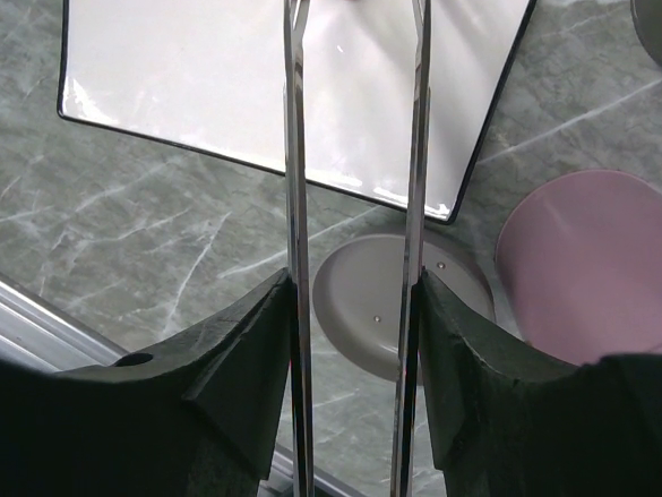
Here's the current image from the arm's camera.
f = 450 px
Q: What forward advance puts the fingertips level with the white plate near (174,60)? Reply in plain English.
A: 12.4 centimeters ahead.
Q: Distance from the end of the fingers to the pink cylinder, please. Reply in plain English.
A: Close to 10.3 centimeters.
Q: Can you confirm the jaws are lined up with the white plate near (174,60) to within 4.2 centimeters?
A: Nope.
